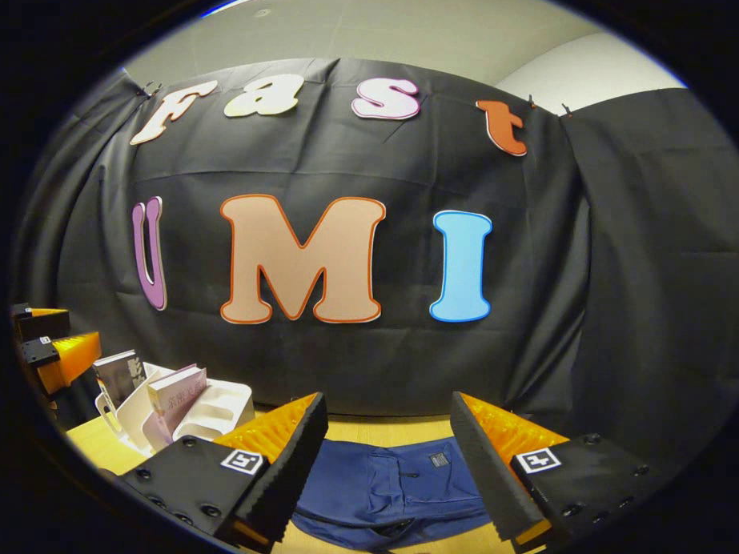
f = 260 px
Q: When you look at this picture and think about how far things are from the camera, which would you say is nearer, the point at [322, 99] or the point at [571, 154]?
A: The point at [322, 99]
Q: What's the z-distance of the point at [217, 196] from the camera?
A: ~0.424 m
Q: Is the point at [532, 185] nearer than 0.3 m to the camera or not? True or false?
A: False
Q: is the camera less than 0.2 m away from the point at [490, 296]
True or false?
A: False
